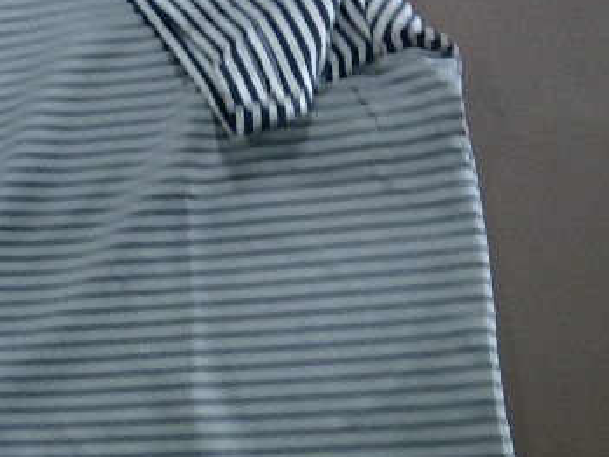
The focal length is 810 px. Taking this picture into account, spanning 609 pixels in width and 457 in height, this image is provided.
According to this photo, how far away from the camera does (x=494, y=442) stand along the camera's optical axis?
280 mm

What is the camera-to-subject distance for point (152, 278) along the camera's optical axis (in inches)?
12.63

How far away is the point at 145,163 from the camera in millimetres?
336

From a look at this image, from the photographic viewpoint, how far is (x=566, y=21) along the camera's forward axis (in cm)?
32.4

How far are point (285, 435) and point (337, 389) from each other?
26mm

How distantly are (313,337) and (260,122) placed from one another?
0.295 ft

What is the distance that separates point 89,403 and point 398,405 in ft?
0.394

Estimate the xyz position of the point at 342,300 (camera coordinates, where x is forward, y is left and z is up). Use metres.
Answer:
(0.307, -0.015, -0.028)

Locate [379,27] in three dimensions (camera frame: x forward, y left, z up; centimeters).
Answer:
(33.4, -3.0, 8.0)

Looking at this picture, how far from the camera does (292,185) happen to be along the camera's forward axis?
12.79 inches

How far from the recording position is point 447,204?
12.20 inches

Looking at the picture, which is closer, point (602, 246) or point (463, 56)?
point (602, 246)

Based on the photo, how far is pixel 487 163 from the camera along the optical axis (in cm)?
31.1

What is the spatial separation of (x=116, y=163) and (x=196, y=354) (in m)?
0.090

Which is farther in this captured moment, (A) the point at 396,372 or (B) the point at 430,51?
(B) the point at 430,51

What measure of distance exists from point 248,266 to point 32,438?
11.0cm

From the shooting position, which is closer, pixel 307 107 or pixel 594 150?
pixel 594 150

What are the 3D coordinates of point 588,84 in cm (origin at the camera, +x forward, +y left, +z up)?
(31.5, -10.6, 5.3)

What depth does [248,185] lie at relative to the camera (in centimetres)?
32.8

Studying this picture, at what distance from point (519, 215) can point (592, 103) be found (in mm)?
51

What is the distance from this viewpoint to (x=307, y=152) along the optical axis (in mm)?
327
